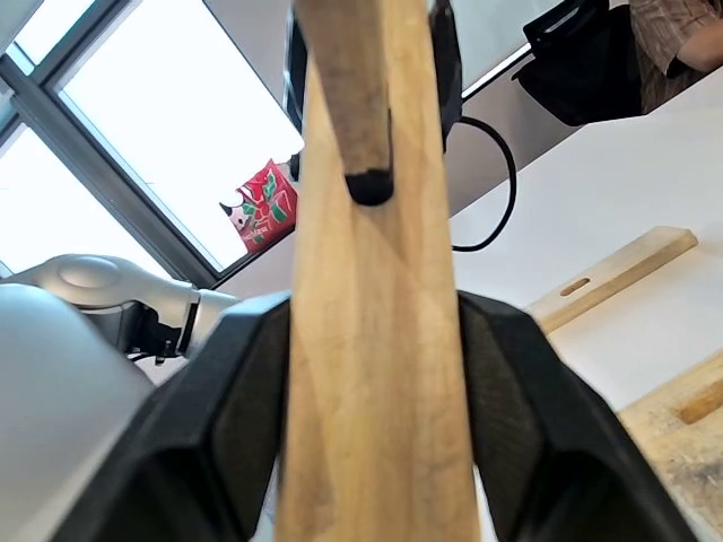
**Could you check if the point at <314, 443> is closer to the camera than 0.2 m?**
yes

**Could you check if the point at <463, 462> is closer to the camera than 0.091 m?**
yes

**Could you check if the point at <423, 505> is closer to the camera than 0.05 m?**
no

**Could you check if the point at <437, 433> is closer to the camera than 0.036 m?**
no

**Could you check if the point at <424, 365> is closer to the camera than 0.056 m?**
no

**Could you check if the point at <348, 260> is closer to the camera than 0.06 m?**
no

